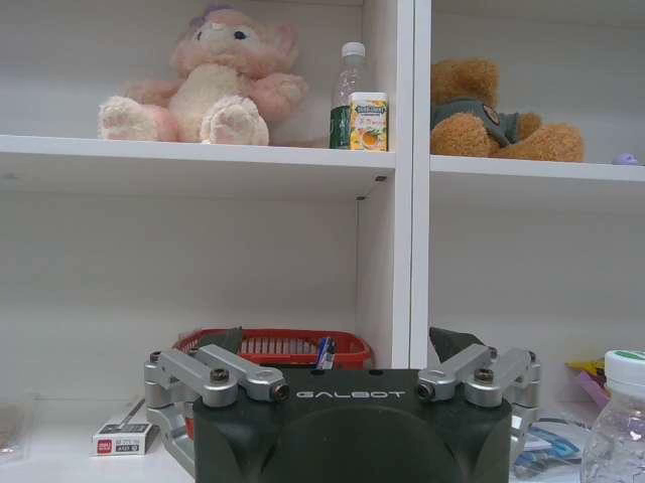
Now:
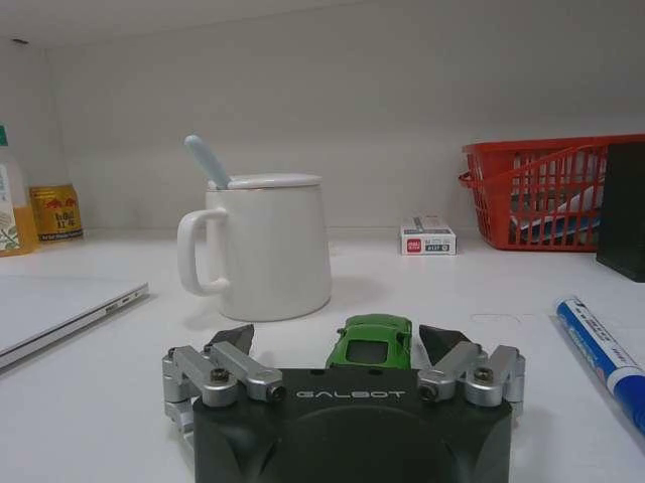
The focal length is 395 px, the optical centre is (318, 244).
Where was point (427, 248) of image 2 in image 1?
[118, 448]
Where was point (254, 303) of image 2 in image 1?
out of view
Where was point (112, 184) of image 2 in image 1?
out of view
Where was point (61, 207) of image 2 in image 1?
out of view
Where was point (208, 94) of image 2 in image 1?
out of view
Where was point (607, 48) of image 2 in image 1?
[311, 263]
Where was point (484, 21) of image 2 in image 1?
[221, 230]
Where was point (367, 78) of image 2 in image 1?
[119, 264]
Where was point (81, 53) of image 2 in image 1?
out of view
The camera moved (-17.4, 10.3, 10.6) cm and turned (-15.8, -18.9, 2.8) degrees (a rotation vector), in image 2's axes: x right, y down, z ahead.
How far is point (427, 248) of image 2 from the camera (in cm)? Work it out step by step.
Match in image 1: (118, 448)
Lens distortion: small
Corrected for the turn = (118, 448) rotated by (15.8, 18.9, -2.8) degrees = (279, 317)
Shift in x = 279 − 427 = -148 px
Pixels from centre = 279 − 318 = -39 px
Depth = (focal length × move right − pixels from centre × move ahead) / shift = (395 × (-17.4) − (-39) × 10.6) / (-148) = (-6873 − (-413.4)) / (-148) = -6459.6 / (-148) = 43.6 cm
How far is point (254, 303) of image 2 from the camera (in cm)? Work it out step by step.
Match in image 1: out of view, so can't triangulate
Estimated depth ≈ 27.5 cm
